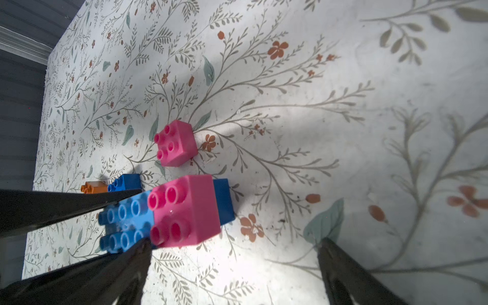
Hey, the gripper's getting a bit close to the dark blue lego brick at pixel (x=221, y=183) — which way should it scoot sideways to back off? Answer: right
Would the pink brick at pixel (x=182, y=201) be close enough for the gripper if its fingertips can move just 20 mm? (yes/no) Answer: no
Does 20 mm of forward motion overshoot the dark blue lego brick at pixel (x=221, y=183), in terms of where the gripper's fingertips end up? (yes/no) Answer: no
